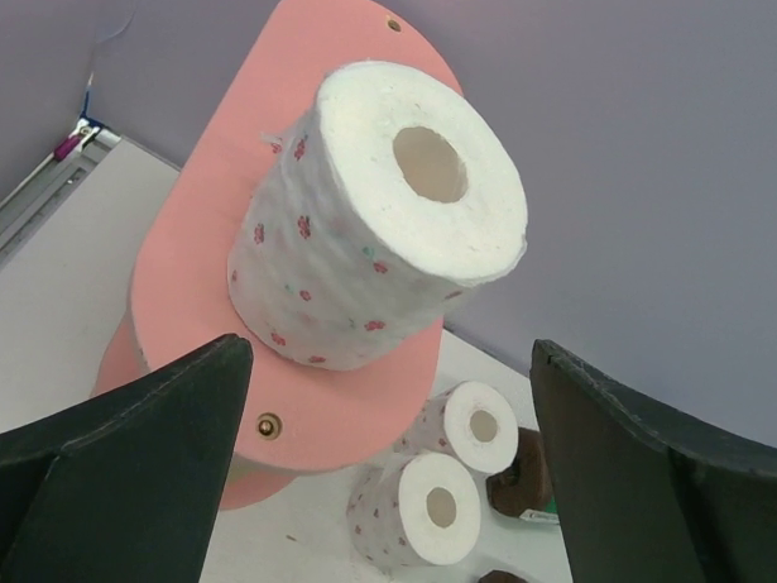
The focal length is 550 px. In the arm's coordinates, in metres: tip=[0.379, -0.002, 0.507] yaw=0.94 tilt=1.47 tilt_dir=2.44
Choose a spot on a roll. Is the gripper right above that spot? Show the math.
Roll: pixel (384, 223)
Where the gripper would land: (234, 457)
Error right in the image ≈ 0.008 m
Error up in the image ≈ 0.060 m
Image right, in the arm's axes = (cos(yaw), sin(yaw)) = (cos(0.94), sin(0.94)) = (0.590, 0.808)
Image up, in the arm's axes = (-sin(yaw), cos(yaw)) = (-0.808, 0.590)
Move = error right × image right + error up × image up = 0.008 × (0.590, 0.808) + 0.060 × (-0.808, 0.590) = (-0.044, 0.042) m
New position = tip + move = (0.379, -0.002) + (-0.044, 0.042) = (0.335, 0.040) m
Length of the move = √((-0.044)² + 0.042²) = 0.061 m
Lined up (within 0.02 m)? 0.061 ≥ 0.02, so no
